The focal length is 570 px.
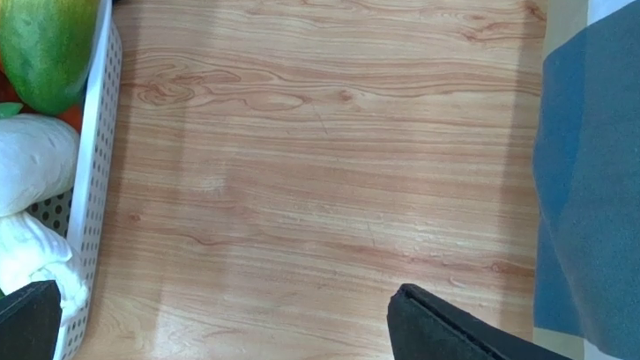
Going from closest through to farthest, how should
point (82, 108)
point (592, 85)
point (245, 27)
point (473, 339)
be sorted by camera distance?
1. point (473, 339)
2. point (592, 85)
3. point (82, 108)
4. point (245, 27)

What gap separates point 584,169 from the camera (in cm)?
30.4

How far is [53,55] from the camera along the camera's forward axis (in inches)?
12.44

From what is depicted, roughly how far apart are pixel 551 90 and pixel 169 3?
28.4 cm

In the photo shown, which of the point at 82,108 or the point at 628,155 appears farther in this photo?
the point at 82,108

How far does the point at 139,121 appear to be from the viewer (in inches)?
17.23

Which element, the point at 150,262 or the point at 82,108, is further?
the point at 150,262

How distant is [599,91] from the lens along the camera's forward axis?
0.307m

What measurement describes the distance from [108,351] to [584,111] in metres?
0.346

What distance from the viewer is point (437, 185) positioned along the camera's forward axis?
16.44 inches

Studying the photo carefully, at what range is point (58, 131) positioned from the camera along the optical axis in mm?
339

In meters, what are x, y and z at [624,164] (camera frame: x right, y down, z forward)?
(0.133, -0.006, 0.279)

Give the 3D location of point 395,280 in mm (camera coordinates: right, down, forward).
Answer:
(51, 71, 406)

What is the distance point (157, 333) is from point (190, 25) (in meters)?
0.242

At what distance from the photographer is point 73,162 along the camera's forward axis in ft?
1.136

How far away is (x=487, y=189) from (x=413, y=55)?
0.360 feet

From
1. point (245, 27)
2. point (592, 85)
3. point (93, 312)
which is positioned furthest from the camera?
point (245, 27)

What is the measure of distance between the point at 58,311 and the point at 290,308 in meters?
0.273

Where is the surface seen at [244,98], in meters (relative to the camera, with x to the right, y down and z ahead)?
(-0.059, -0.062, 0.437)

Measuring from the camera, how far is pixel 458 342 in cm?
10.8

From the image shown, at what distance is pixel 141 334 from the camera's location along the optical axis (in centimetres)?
40.6

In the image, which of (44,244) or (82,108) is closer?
(44,244)

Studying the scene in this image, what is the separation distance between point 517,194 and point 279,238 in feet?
0.541
